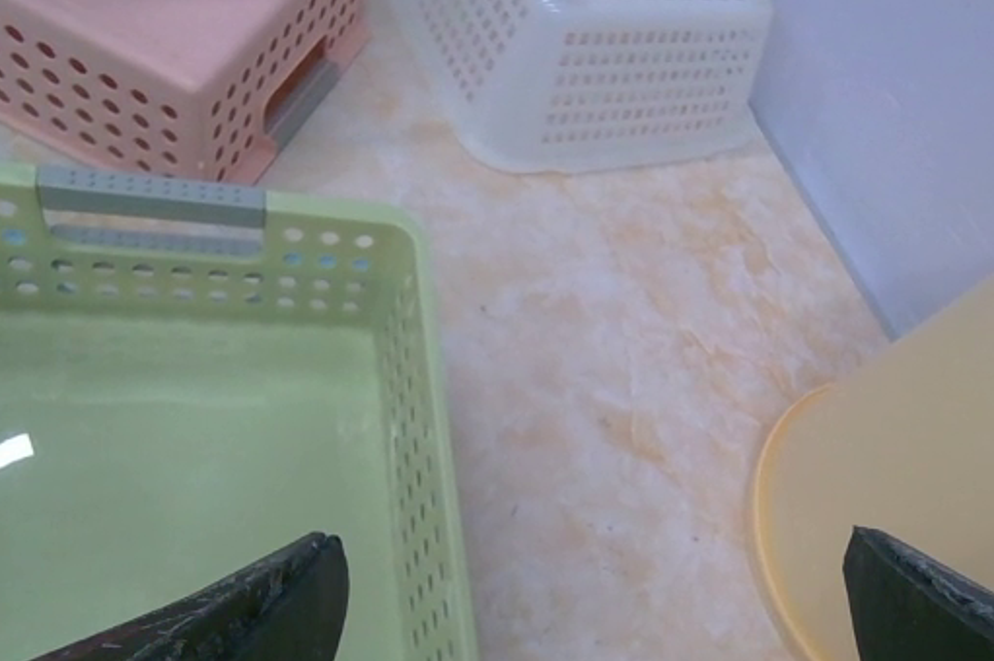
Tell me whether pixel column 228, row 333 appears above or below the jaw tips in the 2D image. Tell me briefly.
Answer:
In the 2D image, pixel column 228, row 333 is above the jaw tips.
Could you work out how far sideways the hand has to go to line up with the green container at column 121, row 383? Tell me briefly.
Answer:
23.5 cm left, roughly.
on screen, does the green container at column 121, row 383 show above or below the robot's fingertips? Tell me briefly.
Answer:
The green container at column 121, row 383 appears above the robot's fingertips in the picture.
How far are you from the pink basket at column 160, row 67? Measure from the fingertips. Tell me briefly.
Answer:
I estimate 37.2 cm.
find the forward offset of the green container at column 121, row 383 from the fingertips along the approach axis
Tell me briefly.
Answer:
20.0 cm or so.
